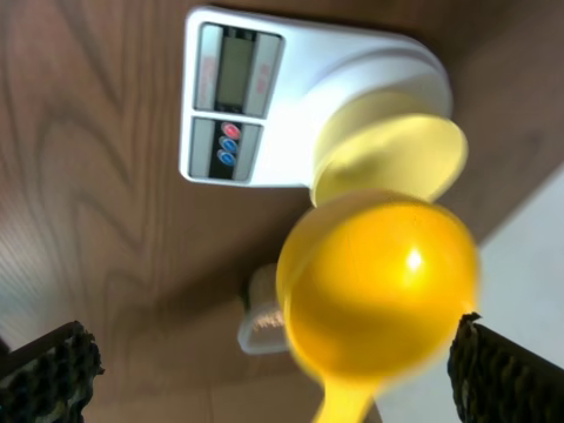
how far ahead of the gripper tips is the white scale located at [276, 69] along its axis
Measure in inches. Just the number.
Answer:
8.3
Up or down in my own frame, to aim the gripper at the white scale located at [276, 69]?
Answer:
up
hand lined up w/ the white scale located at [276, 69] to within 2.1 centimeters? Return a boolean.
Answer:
false
